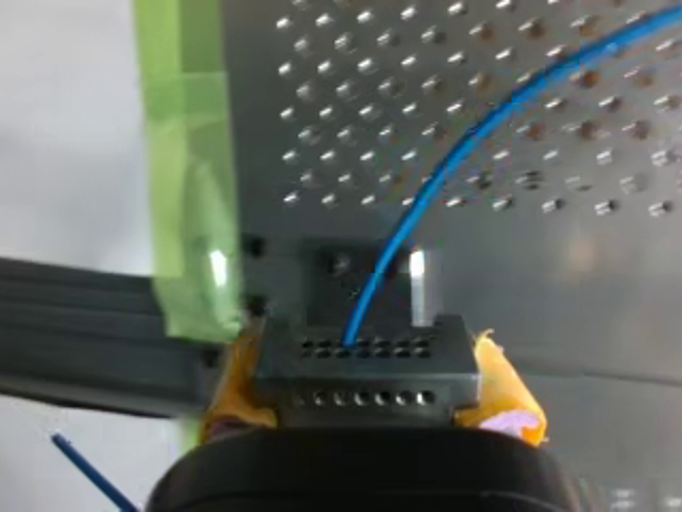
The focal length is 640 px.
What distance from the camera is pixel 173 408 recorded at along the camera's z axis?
35.9 cm

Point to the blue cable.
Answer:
[452, 161]

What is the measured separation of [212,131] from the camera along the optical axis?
1.052ft

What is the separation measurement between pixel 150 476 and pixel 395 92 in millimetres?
253

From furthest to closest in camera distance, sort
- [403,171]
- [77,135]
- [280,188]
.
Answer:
[77,135]
[280,188]
[403,171]

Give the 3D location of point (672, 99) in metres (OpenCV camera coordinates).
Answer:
(0.125, -0.059, 0.243)

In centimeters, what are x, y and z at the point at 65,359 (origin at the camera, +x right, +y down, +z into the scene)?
(-16.5, 6.2, 38.7)

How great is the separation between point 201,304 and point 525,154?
0.578 ft

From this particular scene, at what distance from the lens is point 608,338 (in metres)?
0.263

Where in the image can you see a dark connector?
(367,357)

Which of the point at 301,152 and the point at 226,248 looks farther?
the point at 226,248

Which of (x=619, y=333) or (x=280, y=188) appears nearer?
(x=619, y=333)

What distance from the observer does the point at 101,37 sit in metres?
0.338

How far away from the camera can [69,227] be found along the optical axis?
358 mm

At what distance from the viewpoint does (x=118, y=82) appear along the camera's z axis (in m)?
0.338

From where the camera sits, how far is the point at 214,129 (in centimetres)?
32.0

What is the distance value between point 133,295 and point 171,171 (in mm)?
77

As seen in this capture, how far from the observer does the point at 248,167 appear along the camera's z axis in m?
0.316

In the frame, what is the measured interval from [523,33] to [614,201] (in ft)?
0.252
